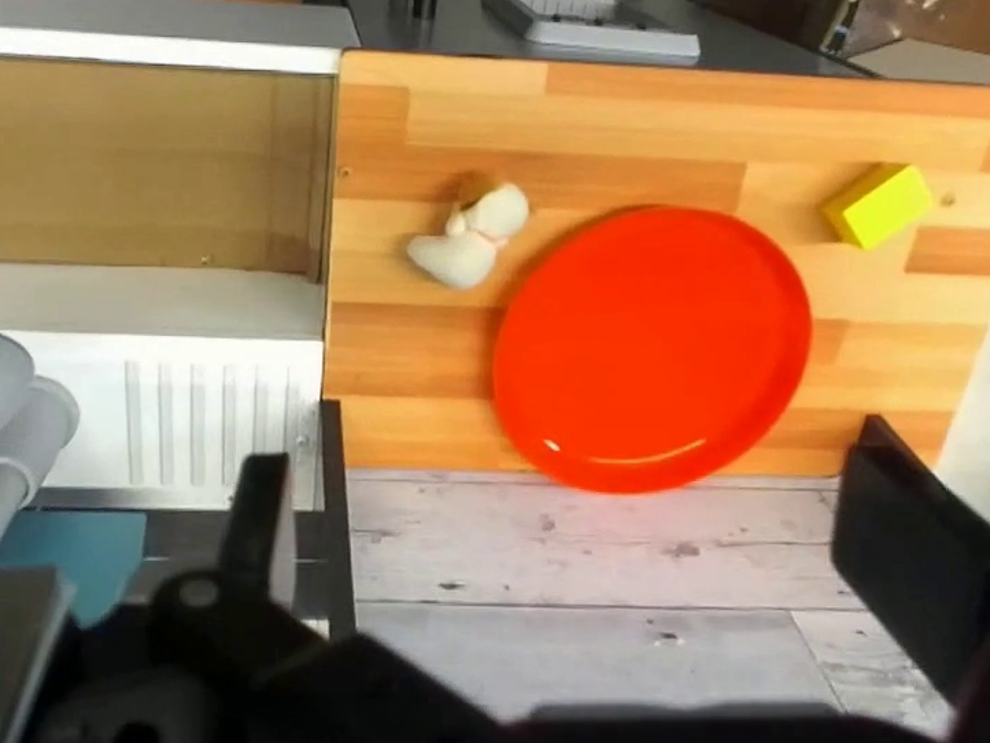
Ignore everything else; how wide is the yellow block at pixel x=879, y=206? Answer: approx. 3.8 centimetres
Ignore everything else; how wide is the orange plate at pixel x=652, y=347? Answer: approx. 18.6 centimetres
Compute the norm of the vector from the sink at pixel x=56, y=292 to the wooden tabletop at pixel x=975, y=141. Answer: approx. 53.8 centimetres
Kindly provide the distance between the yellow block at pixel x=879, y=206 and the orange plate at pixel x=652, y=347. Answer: approx. 14.3 centimetres
